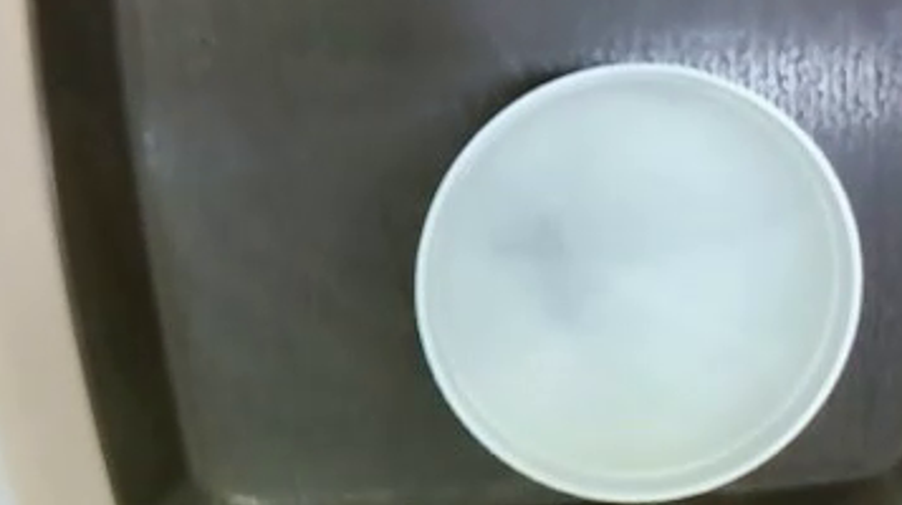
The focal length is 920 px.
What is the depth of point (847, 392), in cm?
28.6
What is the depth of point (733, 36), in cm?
24.5
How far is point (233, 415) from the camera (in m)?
0.291
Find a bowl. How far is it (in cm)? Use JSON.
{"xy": [640, 281], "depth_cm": 27.3}
